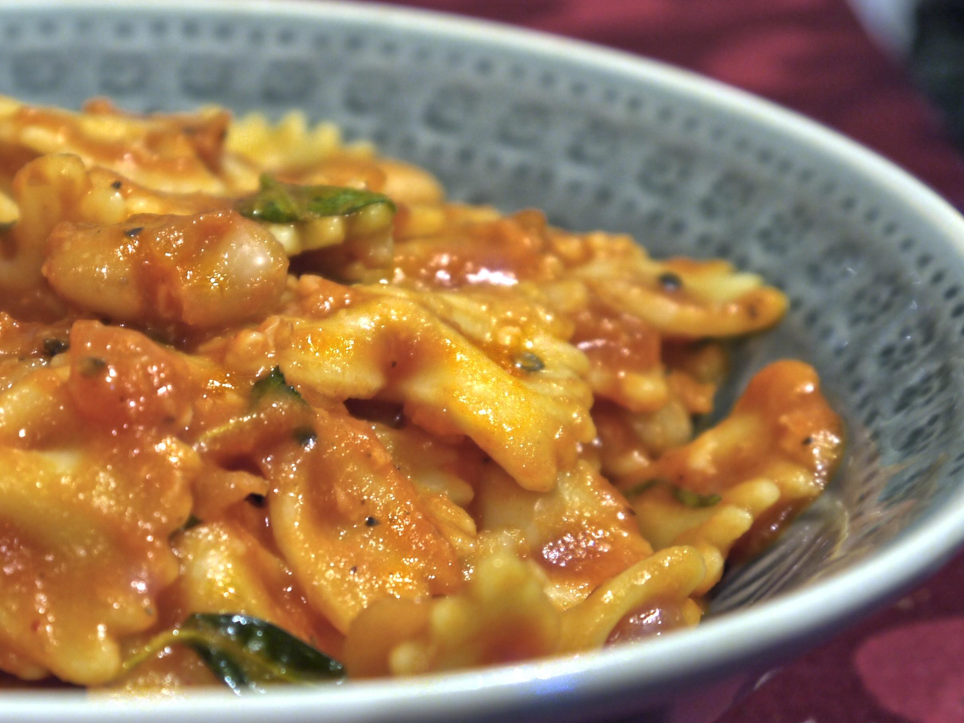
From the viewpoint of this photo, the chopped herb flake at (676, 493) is 23 centimeters away.
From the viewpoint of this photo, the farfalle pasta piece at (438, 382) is 22 centimeters away.
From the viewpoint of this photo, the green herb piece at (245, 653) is 19 centimeters away.
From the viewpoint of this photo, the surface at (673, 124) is 28 centimeters away.
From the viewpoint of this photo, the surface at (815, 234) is 26 centimeters away.
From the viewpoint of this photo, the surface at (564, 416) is 22 centimeters away.
